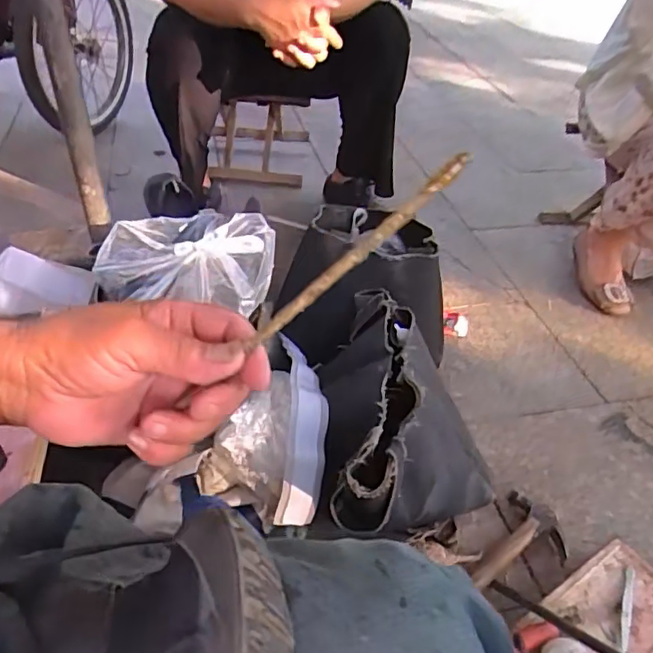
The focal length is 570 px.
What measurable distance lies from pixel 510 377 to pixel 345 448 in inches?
16.70

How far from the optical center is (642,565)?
71.8 cm

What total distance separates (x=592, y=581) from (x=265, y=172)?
1.265 metres

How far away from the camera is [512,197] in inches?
55.57

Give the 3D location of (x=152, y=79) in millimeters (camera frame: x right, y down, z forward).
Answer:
(-370, -526, 1211)

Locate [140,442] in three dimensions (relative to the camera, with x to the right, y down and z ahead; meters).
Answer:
(-0.091, 0.057, 0.280)

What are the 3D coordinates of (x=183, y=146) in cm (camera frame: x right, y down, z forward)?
(-33.8, -42.6, 134.4)

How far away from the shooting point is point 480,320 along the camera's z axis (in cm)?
113.4

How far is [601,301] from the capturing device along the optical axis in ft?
3.760

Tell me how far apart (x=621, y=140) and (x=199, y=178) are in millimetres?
936

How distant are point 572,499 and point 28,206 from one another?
1.449 m

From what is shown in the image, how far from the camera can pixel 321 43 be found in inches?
35.10

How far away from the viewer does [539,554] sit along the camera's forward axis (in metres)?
0.763

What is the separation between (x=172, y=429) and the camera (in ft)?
0.911

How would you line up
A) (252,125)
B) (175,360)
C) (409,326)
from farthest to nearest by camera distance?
(252,125)
(409,326)
(175,360)

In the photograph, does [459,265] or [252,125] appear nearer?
[459,265]

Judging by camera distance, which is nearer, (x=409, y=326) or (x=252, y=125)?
(x=409, y=326)

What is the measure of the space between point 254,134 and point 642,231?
3.862 ft

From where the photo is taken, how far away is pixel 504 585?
0.719m

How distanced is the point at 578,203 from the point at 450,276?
410 mm

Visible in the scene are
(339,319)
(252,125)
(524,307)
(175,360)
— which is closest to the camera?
(175,360)

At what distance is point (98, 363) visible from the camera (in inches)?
10.03

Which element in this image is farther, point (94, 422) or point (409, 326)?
point (409, 326)
